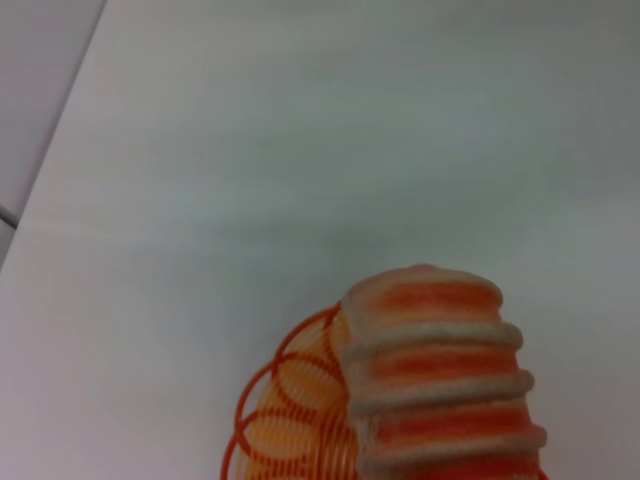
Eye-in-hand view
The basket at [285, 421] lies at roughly 12.2 inches from the camera.
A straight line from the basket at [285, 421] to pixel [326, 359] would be 1.5 inches long.
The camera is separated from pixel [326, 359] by 12.6 inches.
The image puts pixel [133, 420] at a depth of 13.3 inches.
